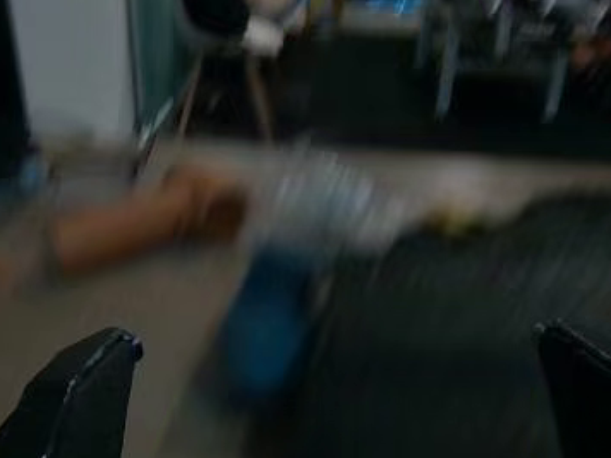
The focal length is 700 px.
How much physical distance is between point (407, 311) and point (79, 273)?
203mm

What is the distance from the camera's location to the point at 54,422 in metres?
0.076

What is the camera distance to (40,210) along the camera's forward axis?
17.41 inches

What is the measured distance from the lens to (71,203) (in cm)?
43.8

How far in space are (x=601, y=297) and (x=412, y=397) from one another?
7.9cm

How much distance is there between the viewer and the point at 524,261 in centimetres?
26.2

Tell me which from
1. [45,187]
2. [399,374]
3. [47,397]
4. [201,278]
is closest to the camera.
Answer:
[47,397]

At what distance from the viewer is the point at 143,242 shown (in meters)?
0.392

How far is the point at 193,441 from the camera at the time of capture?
0.882 ft

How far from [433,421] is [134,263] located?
23.2 cm

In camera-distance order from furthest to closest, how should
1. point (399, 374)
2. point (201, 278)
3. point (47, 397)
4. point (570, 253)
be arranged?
point (201, 278) > point (570, 253) > point (399, 374) > point (47, 397)

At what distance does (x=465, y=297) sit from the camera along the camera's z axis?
251mm

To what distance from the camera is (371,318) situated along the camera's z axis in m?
0.251

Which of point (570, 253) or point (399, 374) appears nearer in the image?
point (399, 374)

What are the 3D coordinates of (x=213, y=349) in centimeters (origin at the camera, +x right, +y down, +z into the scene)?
(-4.4, 5.8, 32.4)

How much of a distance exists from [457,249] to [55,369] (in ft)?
0.690

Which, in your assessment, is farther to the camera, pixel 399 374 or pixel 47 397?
pixel 399 374

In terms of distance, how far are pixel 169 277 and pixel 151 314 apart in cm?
3.7

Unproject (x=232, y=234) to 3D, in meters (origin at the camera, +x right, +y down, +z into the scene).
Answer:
(-0.045, 0.004, 0.416)

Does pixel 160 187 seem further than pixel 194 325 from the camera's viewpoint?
Yes

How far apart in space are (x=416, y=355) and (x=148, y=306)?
17.2 centimetres

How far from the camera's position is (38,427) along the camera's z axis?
7.5 cm

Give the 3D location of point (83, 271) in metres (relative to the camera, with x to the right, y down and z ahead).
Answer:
(-0.123, 0.024, 0.375)
